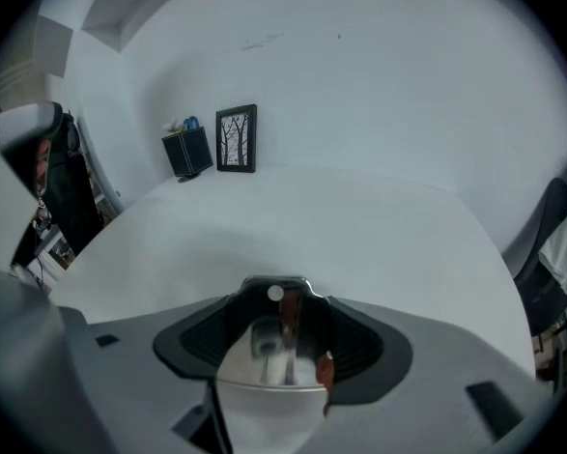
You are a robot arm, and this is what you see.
camera proximity point x=175, y=241 vs point x=358, y=161:
Point x=175, y=241.
est. distance point x=330, y=206 to point x=235, y=195:
173 millimetres.
farther from viewpoint point x=235, y=195 vs point x=325, y=263:
Point x=235, y=195.
camera-to-point x=281, y=185 distance:
278 millimetres.
camera-to-point x=220, y=126 distance:
305 millimetres.
point x=330, y=206 z-depth:
227 millimetres.
